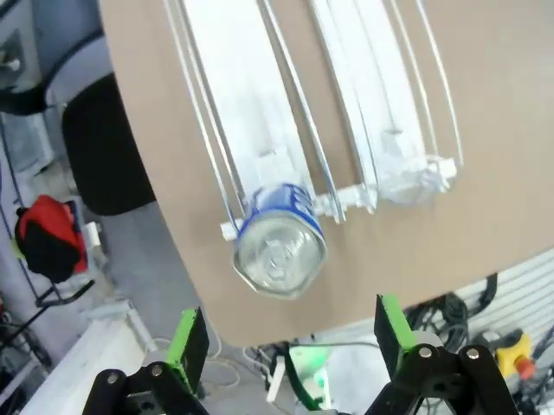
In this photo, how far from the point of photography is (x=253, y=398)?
5.099ft

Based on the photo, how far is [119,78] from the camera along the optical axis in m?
0.268

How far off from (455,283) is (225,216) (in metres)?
0.281

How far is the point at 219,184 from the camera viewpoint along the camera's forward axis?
297 millimetres

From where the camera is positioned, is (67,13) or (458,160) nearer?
(458,160)

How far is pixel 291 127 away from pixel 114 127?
2.256 ft

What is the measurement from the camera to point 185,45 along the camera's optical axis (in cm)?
25.8

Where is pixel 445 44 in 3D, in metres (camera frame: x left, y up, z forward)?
(-0.165, 0.182, 0.251)

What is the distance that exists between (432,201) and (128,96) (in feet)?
1.097

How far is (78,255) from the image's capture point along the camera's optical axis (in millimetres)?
1122

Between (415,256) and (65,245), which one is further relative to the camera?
(65,245)

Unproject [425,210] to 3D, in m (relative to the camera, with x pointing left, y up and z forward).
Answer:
(-0.151, 0.014, 0.309)

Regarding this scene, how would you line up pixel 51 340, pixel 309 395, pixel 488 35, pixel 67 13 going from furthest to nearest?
1. pixel 51 340
2. pixel 67 13
3. pixel 309 395
4. pixel 488 35

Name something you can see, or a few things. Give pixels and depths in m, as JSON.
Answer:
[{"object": "brown desk", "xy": [485, 113], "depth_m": 0.273}, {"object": "white sloping rail rack", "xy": [235, 104], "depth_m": 0.272}]

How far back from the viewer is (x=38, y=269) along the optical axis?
107.4 cm

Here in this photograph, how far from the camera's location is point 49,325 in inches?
59.49

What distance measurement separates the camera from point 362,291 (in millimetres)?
341

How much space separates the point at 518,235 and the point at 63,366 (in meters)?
1.659
